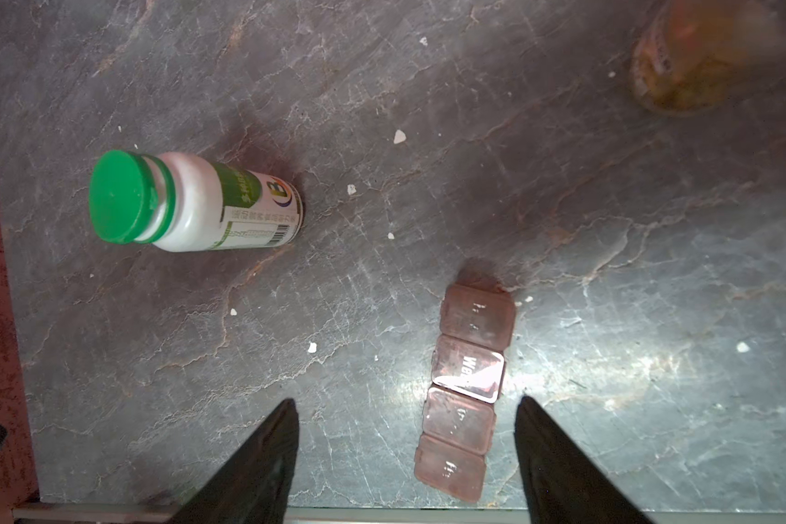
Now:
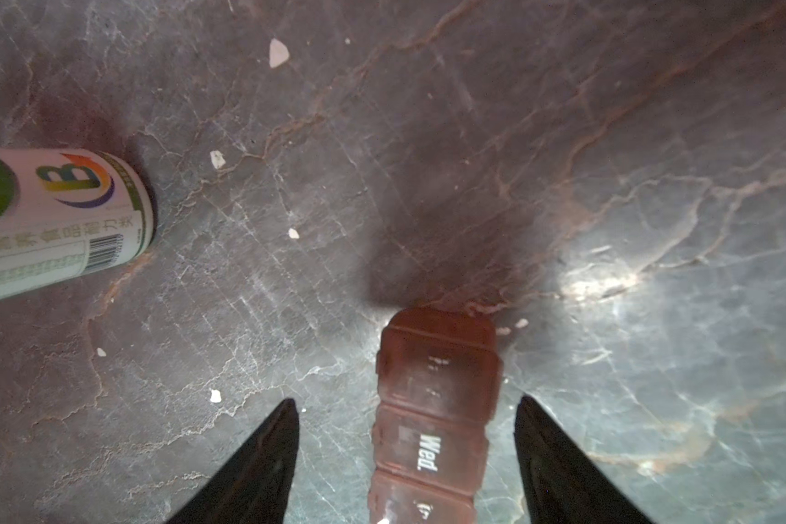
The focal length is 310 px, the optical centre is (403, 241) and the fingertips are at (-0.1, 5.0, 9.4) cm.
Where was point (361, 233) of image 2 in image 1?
[434, 237]
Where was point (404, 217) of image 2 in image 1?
[461, 230]
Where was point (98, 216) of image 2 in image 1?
[284, 212]
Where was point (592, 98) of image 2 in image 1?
[568, 173]
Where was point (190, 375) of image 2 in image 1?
[297, 330]
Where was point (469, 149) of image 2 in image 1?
[502, 194]
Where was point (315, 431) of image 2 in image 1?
[382, 376]
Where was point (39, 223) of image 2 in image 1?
[265, 209]
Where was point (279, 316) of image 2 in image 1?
[371, 289]
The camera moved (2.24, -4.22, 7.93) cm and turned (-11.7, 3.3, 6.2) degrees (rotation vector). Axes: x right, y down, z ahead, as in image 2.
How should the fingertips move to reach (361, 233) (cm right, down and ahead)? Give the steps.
Same point in image 1: (434, 237)
Lens distortion: small
With the camera's turn undone = (434, 237) rotated by (11.7, -3.3, -6.2) degrees = (412, 170)
Shift in y = 170 - 233 = -63 px
Pixels from centre = 170 - 241 = -71 px
Depth = (focal length * move down - pixels from centre * move ahead) / shift = (310 * (-4.22) - (-71) * 7.93) / (-63) = (-1308.2 - (-563.03)) / (-63) = -745.17 / (-63) = 11.8 cm
Right of the camera = (x - centre x) * depth / focal length = (361 - 403) * 11.8 / 310 = -1.6 cm
Down from the camera = (y - centre y) * depth / focal length = (233 - 241) * 11.8 / 310 = -0.3 cm
Offset = (right, down, depth) - fingertips = (-1.6, -0.3, 11.8) - (-0.1, 5.0, 9.4) = (-1.5, -5.3, 2.4) cm
Is that point where the fingertips would close? no
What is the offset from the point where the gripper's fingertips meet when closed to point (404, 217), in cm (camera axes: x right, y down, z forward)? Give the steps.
Same point in image 1: (461, 230)
Lens distortion: small
With the camera's turn undone = (461, 230) rotated by (11.7, -3.3, -6.2) degrees = (439, 160)
Shift in y = 160 - 217 = -57 px
Pixels from centre = 160 - 241 = -81 px
Depth = (focal length * move down - pixels from centre * move ahead) / shift = (310 * (-4.22) - (-81) * 7.93) / (-57) = (-1308.2 - (-642.33)) / (-57) = -665.87 / (-57) = 11.7 cm
Right of the camera = (x - centre x) * depth / focal length = (404 - 403) * 11.7 / 310 = 0.0 cm
Down from the camera = (y - centre y) * depth / focal length = (217 - 241) * 11.7 / 310 = -0.9 cm
Offset = (right, down, depth) - fingertips = (0.0, -0.9, 11.7) - (-0.1, 5.0, 9.4) = (0.1, -5.9, 2.3) cm
Is that point where the fingertips would close? no
